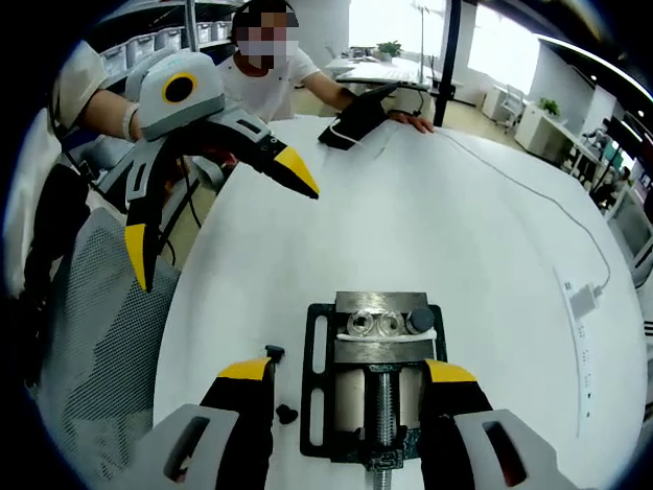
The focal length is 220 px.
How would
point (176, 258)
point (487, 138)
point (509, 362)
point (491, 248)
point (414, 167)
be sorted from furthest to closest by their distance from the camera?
point (487, 138) → point (176, 258) → point (414, 167) → point (491, 248) → point (509, 362)

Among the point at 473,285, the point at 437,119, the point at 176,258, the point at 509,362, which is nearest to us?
the point at 509,362

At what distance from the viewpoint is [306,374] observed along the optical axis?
0.175 meters

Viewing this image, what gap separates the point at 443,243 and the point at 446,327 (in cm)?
11.2

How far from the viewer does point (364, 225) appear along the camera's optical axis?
0.283m

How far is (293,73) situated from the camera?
61.1 cm

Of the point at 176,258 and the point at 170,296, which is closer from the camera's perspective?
the point at 170,296

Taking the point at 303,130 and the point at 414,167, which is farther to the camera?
the point at 303,130

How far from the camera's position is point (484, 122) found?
2.625 meters

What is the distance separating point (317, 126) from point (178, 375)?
55.4 cm

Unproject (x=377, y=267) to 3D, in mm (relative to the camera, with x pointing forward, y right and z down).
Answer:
(243, 57, 26)

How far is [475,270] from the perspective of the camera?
23.1 cm

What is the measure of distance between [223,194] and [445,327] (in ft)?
1.243

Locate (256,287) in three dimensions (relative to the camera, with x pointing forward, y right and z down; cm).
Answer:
(23.6, -7.9, 4.7)

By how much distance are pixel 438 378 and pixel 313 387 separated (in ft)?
0.450

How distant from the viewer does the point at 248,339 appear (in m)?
0.200

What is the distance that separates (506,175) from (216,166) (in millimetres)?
923

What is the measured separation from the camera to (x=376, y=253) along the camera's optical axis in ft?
0.838

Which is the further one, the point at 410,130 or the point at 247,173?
the point at 410,130

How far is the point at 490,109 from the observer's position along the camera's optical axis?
8.709 feet

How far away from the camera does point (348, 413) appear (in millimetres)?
136

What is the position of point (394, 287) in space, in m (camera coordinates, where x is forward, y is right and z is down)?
(0.226, 0.073, 0.046)

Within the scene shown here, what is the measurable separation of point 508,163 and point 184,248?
167.4 cm
